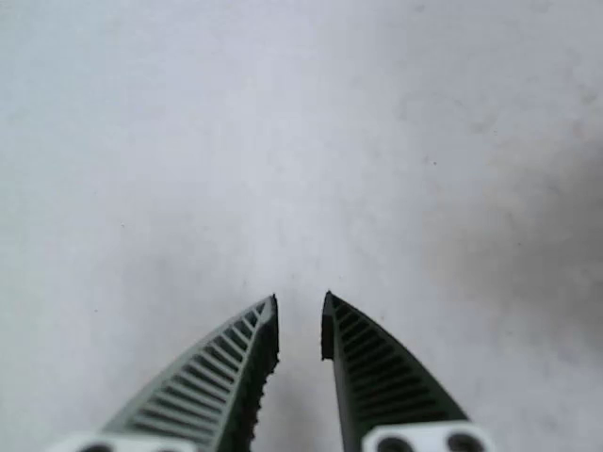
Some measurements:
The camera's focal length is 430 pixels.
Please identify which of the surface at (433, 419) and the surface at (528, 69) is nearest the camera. surface at (433, 419)
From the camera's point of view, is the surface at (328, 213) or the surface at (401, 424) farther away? surface at (328, 213)
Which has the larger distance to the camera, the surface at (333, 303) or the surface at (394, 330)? surface at (394, 330)
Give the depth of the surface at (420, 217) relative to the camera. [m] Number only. 0.194
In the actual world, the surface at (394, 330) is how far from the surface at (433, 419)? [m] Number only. 0.101
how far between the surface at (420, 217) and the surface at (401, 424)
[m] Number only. 0.124
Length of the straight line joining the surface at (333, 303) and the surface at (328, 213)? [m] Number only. 0.086
